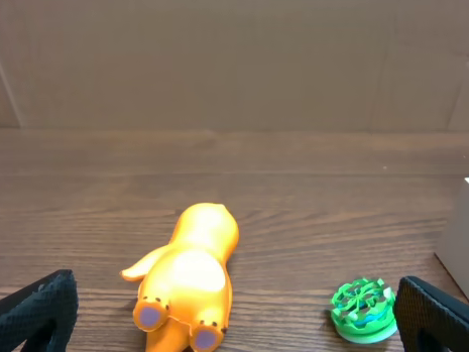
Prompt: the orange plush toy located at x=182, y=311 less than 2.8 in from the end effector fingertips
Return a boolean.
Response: false

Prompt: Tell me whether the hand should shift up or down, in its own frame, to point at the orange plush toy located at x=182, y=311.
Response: down

